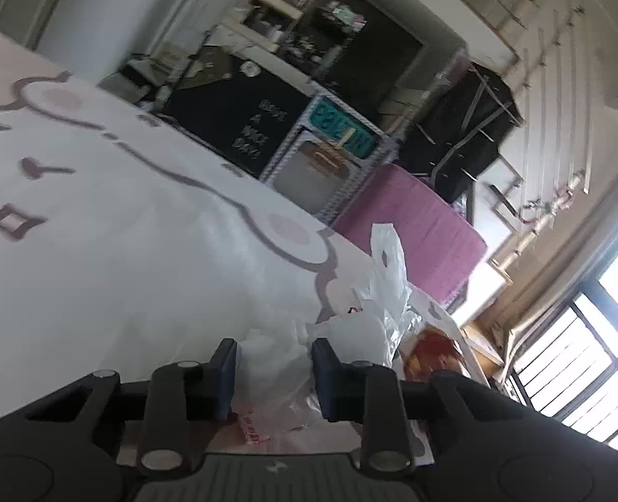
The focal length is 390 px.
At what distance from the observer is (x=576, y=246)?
7.914 ft

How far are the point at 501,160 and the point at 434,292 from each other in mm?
784

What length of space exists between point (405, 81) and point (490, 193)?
31.41 inches

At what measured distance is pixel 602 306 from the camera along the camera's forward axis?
7.166 ft

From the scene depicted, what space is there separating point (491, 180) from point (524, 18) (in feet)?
2.966

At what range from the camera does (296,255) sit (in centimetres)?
31.6

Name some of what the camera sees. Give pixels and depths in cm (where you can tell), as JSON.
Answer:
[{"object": "pink cartoon cloth", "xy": [71, 254], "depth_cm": 15.9}, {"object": "crumpled white plastic bag", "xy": [359, 326]}]

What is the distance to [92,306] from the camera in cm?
14.7

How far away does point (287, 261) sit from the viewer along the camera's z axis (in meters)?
0.298

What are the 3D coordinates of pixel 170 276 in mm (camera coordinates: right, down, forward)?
(-74, 14, 197)

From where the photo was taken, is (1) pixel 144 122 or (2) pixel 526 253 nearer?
(1) pixel 144 122

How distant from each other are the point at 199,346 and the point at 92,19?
6.509ft

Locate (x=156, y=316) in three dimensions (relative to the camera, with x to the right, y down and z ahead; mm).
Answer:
(-71, 31, 168)

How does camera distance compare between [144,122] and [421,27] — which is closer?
[144,122]

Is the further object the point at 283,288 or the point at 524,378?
the point at 524,378

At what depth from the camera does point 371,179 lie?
1.785m

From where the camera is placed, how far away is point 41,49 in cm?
143.3

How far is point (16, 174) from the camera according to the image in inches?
6.61
